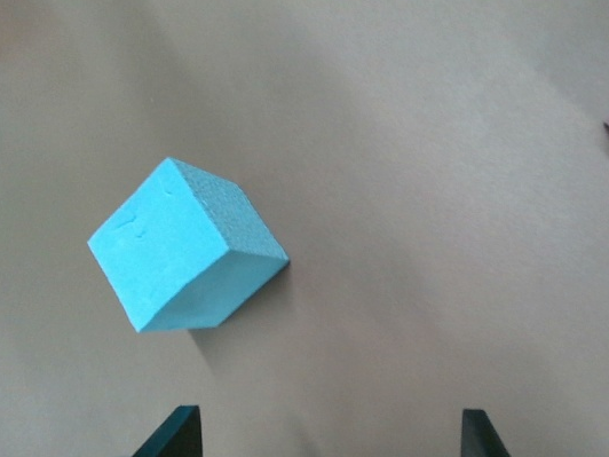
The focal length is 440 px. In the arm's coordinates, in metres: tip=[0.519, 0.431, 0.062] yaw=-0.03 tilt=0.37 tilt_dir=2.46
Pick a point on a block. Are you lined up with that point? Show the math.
Block: at (187, 249)
Where the gripper would land: (382, 384)
Gap right in the image ≈ -0.077 m
Gap up in the image ≈ 0.068 m
Image right, in the arm's axes = (cos(yaw), sin(yaw)) = (cos(-0.03), sin(-0.03)) = (1.000, -0.030)
Image up, in the arm's axes = (-sin(yaw), cos(yaw)) = (0.030, 1.000)
Move = gap right × image right + gap up × image up = -0.077 × (1.000, -0.030) + 0.068 × (0.030, 1.000) = (-0.075, 0.070) m
New position = tip + move = (0.519, 0.431) + (-0.075, 0.070) = (0.444, 0.501) m
Distance to move = √((-0.075)² + 0.070²) = 0.103 m
Lined up (within 0.02 m)? 0.103 ≥ 0.02, so no
